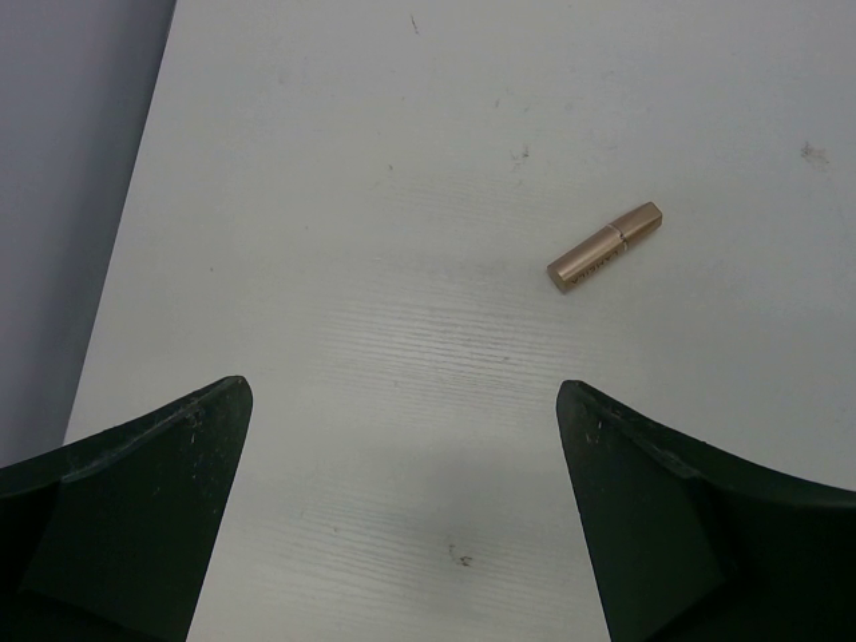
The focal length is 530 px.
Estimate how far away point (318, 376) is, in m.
0.35
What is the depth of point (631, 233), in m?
0.33
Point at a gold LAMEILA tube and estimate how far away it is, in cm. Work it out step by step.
Location: (569, 270)
Endpoints: (554, 280), (658, 209)
Apparent span = √((658 - 554)² + (280 - 209)²) = 126 px
Actual span ≈ 8.2 cm
Depth = focal length × actual span / apparent span = 530 × 8.2 / 126 = 34.5 cm
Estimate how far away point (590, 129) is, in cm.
36.5
